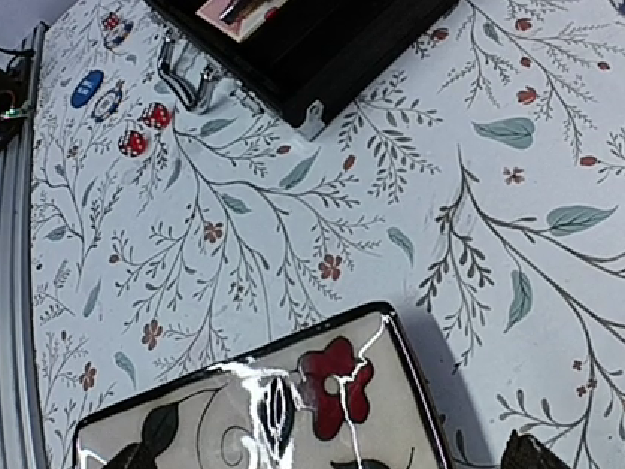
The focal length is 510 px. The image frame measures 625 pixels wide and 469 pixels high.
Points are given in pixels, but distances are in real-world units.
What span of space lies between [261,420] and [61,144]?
1.250 ft

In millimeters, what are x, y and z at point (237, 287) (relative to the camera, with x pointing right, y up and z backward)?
(-42, -30, -282)

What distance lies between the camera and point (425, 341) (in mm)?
219

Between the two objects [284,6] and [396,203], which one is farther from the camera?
[284,6]

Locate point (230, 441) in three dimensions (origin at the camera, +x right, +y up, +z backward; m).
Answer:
(-0.040, -0.099, -0.229)

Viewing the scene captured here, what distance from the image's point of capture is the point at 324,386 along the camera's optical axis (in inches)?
8.59

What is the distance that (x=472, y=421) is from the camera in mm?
193

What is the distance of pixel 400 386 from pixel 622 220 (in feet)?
0.397

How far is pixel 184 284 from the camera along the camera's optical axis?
303 millimetres

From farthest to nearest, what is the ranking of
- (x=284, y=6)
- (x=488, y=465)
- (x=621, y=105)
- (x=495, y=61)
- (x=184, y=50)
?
(x=184, y=50) → (x=284, y=6) → (x=495, y=61) → (x=621, y=105) → (x=488, y=465)

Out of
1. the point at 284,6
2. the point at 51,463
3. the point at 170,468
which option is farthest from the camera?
the point at 284,6

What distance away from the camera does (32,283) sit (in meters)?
0.390

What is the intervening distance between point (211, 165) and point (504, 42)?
20.5cm

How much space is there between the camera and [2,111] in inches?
22.01

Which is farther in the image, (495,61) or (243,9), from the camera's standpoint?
(243,9)

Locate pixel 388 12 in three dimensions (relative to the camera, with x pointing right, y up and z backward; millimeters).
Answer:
(45, 130, -278)

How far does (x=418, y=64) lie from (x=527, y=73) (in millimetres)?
68

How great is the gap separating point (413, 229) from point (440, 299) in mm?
39

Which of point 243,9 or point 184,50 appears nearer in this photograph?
point 243,9

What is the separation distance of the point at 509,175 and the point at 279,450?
168mm

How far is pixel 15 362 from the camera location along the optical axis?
13.99 inches

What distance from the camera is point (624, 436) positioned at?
0.160 m

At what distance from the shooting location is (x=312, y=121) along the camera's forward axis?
0.959 feet
